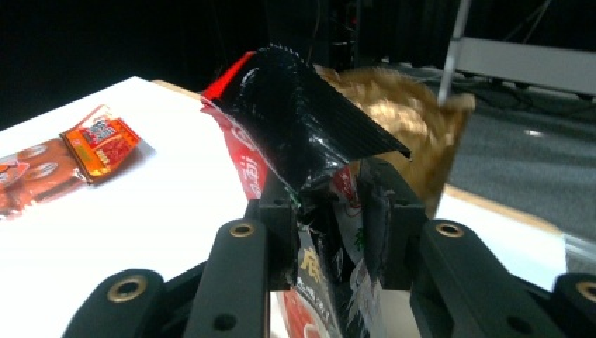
Between the golden packet located at (411, 120) and pixel (482, 116), the one that comes first in depth is the golden packet located at (411, 120).
Pixel (499, 120) and the golden packet located at (411, 120) are 66.2 in apart.
Comparing pixel (114, 283) and pixel (499, 120), the more distant object is pixel (499, 120).
